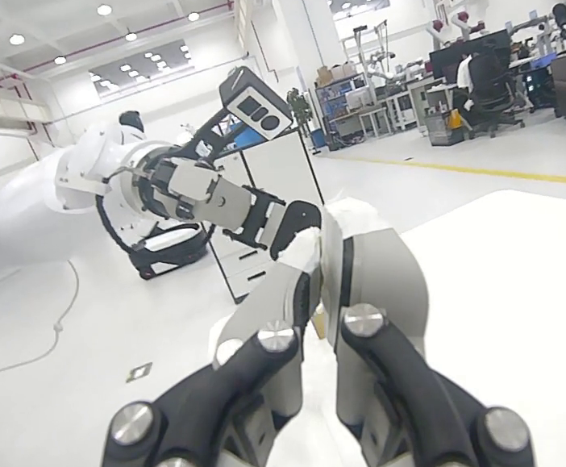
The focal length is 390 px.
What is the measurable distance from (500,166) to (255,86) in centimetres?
326.5

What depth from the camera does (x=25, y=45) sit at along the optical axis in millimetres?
5193

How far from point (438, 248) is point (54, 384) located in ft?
8.06

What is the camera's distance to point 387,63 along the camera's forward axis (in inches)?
223.30

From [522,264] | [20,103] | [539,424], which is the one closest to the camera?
[539,424]

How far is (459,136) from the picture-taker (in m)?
4.24

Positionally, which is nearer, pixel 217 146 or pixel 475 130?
pixel 217 146

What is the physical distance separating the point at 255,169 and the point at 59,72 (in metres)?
4.96

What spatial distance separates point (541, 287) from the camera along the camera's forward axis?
0.41m

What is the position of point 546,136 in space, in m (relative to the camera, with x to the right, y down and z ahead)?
(2.447, -0.900, 3.373)

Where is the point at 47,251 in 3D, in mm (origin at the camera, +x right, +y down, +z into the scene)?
(-260, 19, 431)

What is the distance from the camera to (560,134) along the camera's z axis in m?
3.23

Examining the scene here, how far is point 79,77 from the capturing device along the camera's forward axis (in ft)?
18.35

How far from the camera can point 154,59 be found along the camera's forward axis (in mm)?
5751

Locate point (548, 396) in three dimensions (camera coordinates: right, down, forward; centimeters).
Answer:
(20.6, 12.6, 28.1)

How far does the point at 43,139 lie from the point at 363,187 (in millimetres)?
4814

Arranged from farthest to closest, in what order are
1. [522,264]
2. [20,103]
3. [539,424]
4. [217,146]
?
1. [20,103]
2. [522,264]
3. [217,146]
4. [539,424]

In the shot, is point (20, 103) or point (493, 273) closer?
point (493, 273)

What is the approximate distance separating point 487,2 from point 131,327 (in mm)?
6878

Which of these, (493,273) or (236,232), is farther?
(493,273)

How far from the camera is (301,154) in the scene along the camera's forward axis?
2249mm

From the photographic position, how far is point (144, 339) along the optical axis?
97.78 inches

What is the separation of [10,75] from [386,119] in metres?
5.60
